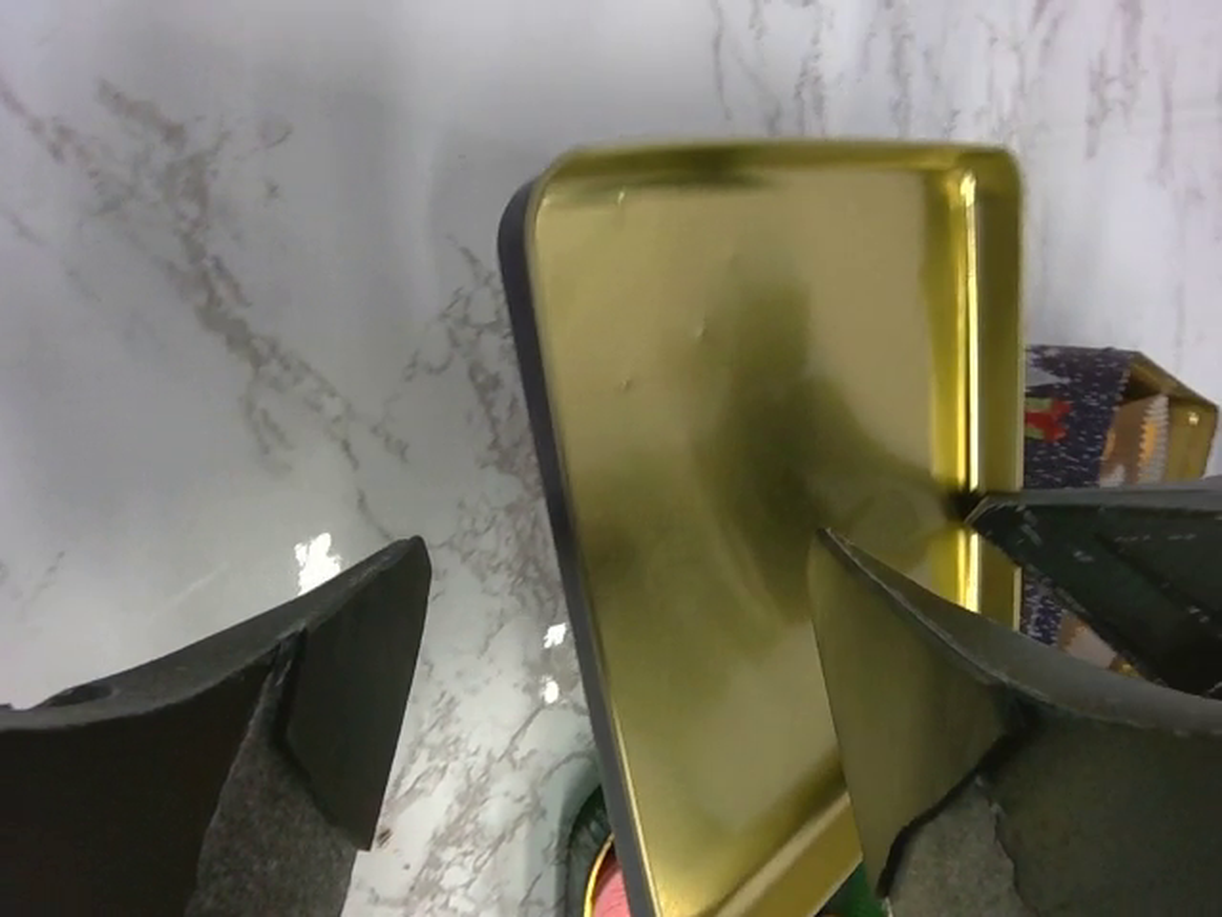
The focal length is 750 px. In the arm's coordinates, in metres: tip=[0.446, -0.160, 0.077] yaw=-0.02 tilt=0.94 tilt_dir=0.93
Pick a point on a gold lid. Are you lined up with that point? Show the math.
Gold lid: at (766, 497)
Spot straight below the gripper: (604, 551)
Error right in the picture: about 0.051 m
Error up in the picture: about 0.004 m
Picture right, in the arm's axes = (cos(yaw), sin(yaw)) = (cos(-0.02), sin(-0.02)) = (1.000, -0.020)
Picture up, in the arm's axes = (-sin(yaw), cos(yaw)) = (0.020, 1.000)
Move = error right * picture right + error up * picture up = 0.051 * (1.000, -0.020) + 0.004 * (0.020, 1.000) = (0.051, 0.003) m
Target = tip + move = (0.446, -0.160) + (0.051, 0.003) = (0.497, -0.157) m
Length of the move = sqrt(0.051^2 + 0.003^2) = 0.051 m
Lined up (within 0.02 m)? 0.051 >= 0.02, so no
